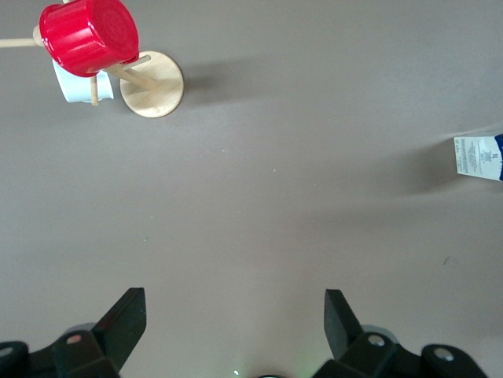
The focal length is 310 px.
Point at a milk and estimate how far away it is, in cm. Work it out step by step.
Pixel: (479, 158)
Edge pixels: (478, 136), (478, 177)
Span in pixels = 177 - 136 = 41 px
Actual span ~ 7.1 cm
Depth = focal length * actual span / span in pixels = 310 * 7.1 / 41 = 53.7 cm
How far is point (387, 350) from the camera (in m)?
0.10
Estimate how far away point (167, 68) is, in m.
0.58
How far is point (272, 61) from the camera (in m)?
0.58
